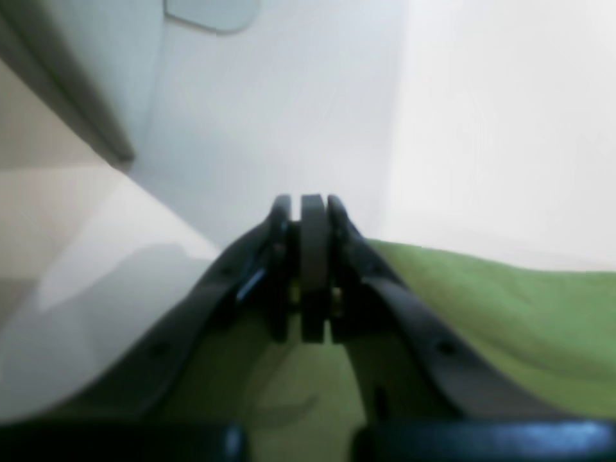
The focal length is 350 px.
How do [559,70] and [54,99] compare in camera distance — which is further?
[559,70]

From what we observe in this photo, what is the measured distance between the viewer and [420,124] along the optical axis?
282mm

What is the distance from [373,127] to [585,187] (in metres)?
0.198

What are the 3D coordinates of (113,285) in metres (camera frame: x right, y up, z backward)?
(-0.131, -0.037, -0.231)

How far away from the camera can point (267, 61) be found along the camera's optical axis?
0.873 ft

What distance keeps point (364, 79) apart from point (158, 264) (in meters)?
0.209

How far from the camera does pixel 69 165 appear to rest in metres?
0.235

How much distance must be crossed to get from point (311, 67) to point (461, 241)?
18.1 cm

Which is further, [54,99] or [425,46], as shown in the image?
[425,46]

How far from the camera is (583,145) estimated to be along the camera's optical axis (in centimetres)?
30.9

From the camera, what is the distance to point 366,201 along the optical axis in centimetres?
26.8

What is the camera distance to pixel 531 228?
292mm

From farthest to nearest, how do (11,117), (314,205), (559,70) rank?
(559,70), (11,117), (314,205)

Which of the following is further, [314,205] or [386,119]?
[386,119]

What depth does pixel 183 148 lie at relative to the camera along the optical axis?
0.816 feet

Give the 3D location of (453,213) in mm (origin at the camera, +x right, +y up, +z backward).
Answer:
(117, 14, -280)

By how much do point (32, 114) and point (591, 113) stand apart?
45.1 centimetres

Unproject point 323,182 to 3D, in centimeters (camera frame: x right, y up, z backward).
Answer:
(1.2, 3.6, -26.4)

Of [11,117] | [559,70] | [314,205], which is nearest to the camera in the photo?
[314,205]

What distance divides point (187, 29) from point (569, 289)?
369 mm

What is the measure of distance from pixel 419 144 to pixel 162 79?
20.0cm

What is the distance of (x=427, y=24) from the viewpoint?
0.293 m

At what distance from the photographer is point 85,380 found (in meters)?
0.222
